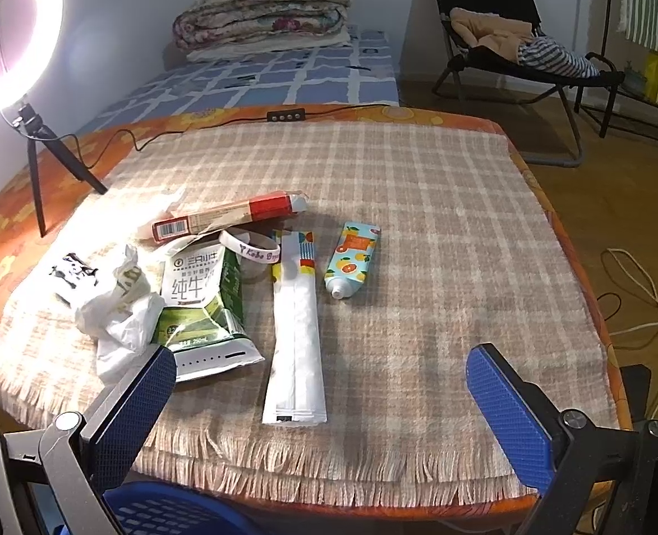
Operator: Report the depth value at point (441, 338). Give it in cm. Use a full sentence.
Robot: The camera sees point (441, 338) at a depth of 27.3 centimeters.
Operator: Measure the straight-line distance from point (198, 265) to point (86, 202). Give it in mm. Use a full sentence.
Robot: The actual distance between point (198, 265) and point (86, 202) is close to 319 millimeters.
